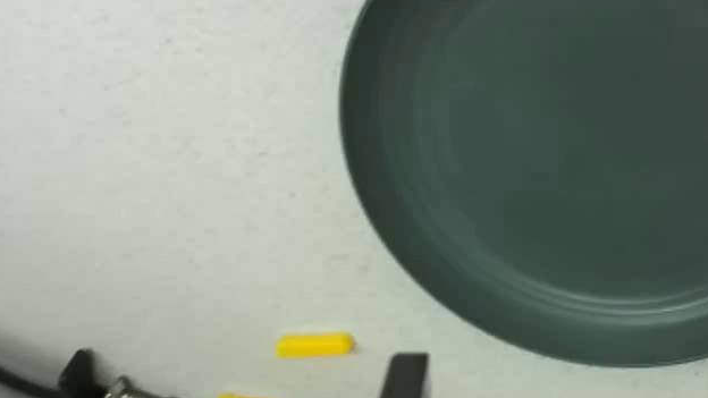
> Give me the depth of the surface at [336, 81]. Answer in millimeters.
Roughly 449 mm
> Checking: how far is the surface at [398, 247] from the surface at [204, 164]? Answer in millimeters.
Roughly 130 mm
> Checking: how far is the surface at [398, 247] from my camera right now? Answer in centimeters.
Roughly 46.4 cm
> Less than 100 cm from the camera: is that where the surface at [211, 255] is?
Yes
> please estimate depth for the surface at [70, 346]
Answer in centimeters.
Roughly 65.8 cm
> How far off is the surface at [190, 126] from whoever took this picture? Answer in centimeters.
Roughly 50.2 cm
